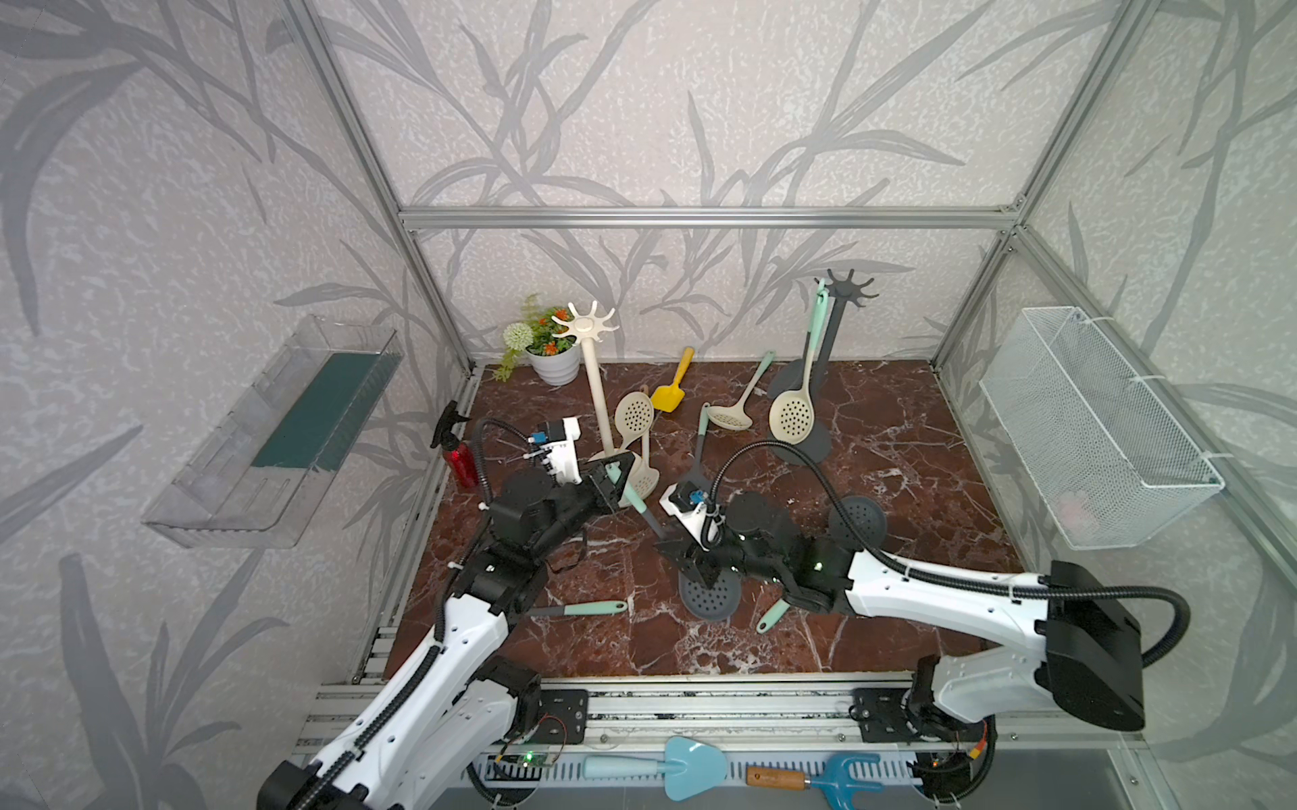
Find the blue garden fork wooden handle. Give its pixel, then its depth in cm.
(779, 778), 68.4 cm
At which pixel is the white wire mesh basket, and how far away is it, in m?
(1124, 476), 0.618 m
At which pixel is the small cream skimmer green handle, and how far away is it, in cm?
(735, 416), 111.4 cm
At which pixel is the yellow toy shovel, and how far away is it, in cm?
(665, 398), 114.9 cm
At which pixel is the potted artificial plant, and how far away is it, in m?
(552, 359), 1.091 m
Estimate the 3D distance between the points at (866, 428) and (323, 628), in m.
1.07
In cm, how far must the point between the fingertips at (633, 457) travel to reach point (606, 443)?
19.4
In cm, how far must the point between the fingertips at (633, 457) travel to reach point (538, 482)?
19.4
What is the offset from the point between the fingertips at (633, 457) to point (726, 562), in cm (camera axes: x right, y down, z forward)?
13.0, 12.5, -9.7
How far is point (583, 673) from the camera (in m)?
0.79
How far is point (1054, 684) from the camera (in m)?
0.44
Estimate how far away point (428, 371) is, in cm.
111.3
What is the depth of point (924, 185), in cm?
93.8
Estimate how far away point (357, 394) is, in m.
0.68
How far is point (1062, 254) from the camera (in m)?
0.89
